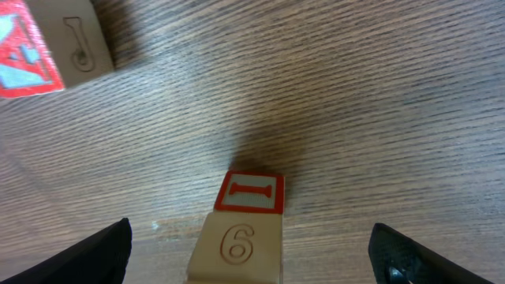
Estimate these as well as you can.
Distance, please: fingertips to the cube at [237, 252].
0.008 metres
